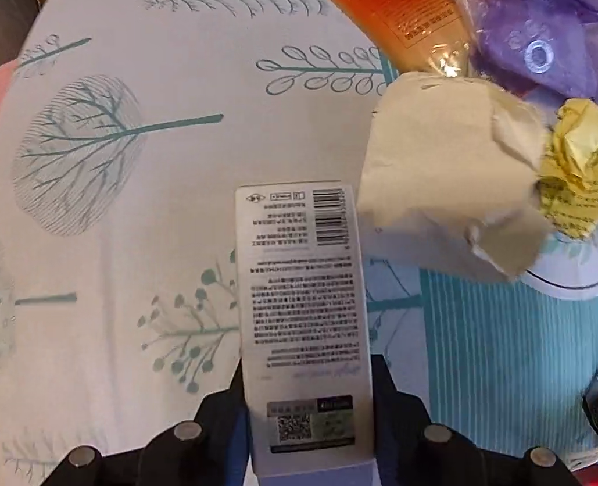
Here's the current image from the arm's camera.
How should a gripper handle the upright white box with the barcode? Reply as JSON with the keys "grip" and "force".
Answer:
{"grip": "hold it by two opposite sides", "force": "gentle, so the box is not crushed"}
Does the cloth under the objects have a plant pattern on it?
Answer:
Yes, the cloth is printed with trees and leafy branches.
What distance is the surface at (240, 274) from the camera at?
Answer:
approximately 9.8 centimeters
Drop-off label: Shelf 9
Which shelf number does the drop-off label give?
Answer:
Shelf 9
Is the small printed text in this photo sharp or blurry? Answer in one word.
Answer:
Blurry
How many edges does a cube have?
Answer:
A cube has 12 edges.
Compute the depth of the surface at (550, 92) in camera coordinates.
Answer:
approximately 19.6 centimeters
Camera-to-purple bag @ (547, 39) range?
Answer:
approximately 14.9 centimeters
